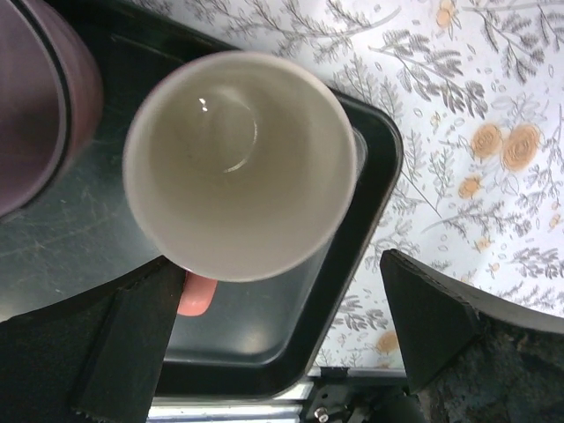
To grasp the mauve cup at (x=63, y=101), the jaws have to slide left.
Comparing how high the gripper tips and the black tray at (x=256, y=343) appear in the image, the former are higher.
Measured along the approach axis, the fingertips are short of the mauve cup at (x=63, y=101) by 1.5 centimetres.
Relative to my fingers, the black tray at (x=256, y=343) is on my left.
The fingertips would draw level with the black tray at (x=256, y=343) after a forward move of 2.1 centimetres.
